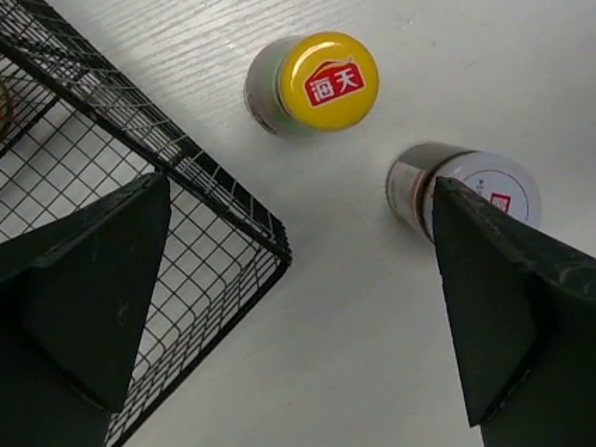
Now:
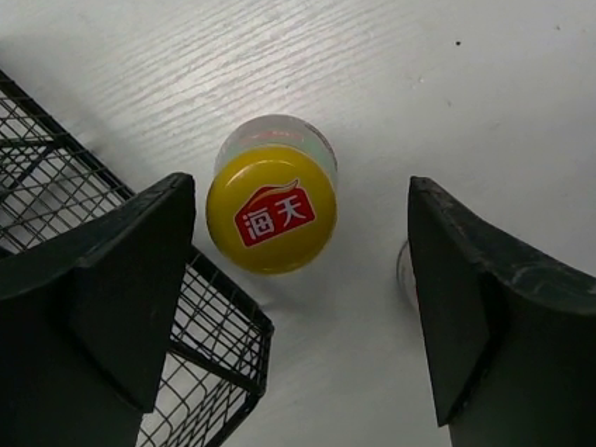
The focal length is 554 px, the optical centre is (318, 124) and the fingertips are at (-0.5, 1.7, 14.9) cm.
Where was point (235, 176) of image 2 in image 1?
[301, 56]
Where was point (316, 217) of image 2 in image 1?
[365, 86]
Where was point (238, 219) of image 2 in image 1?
[306, 85]
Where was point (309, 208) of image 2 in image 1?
[360, 78]
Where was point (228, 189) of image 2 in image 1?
[297, 65]
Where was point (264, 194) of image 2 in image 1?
[327, 67]
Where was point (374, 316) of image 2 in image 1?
[368, 226]
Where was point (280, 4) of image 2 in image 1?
out of view
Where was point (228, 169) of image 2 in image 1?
[294, 50]
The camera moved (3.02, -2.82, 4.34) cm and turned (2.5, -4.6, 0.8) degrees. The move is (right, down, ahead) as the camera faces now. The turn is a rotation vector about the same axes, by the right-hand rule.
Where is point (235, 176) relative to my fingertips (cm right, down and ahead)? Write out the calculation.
Match in image 1: (301, 56)
Lens distortion: small
Without the rotation = (301, 56) rotated by (-2.5, 4.6, -0.8) degrees = (345, 80)
Disparity in x = 345 - 235 = 110 px
Pixels from centre = 345 - 318 = 27 px
Depth = (focal length · move right - pixels from centre · move ahead) / disparity = (554 · 3.02 - 27 · 4.34) / 110 = (1673.08 - 117.18) / 110 = 1555.9 / 110 = 14.1 cm
Right of the camera = (x - centre x) · depth / focal length = (235 - 318) · 14.1 / 554 = -2.1 cm
Down from the camera = (y - centre y) · depth / focal length = (176 - 124) · 14.1 / 554 = 1.3 cm
Offset = (right, down, depth) - fingertips = (-2.1, 1.3, 14.1) - (-0.5, 1.7, 14.9) = (-1.6, -0.4, -0.8) cm
Between the fingers? yes
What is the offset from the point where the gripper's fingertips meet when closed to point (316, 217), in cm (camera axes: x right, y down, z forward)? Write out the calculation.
Match in image 1: (365, 86)
Lens distortion: small
Without the rotation = (365, 86) rotated by (-2.5, 4.6, -0.8) degrees = (410, 109)
Disparity in y = 109 - 217 = -108 px
Pixels from centre = 109 - 124 = -15 px
Depth = (focal length · move down - pixels from centre · move ahead) / disparity = (554 · (-2.82) - (-15) · 4.34) / (-108) = (-1562.28 - (-65.1)) / (-108) = -1497.18 / (-108) = 13.9 cm
Right of the camera = (x - centre x) · depth / focal length = (316 - 318) · 13.9 / 554 = -0.1 cm
Down from the camera = (y - centre y) · depth / focal length = (217 - 124) · 13.9 / 554 = 2.3 cm
Offset = (right, down, depth) - fingertips = (-0.1, 2.3, 13.9) - (-0.5, 1.7, 14.9) = (0.4, 0.6, -1.0) cm
Between the fingers? yes
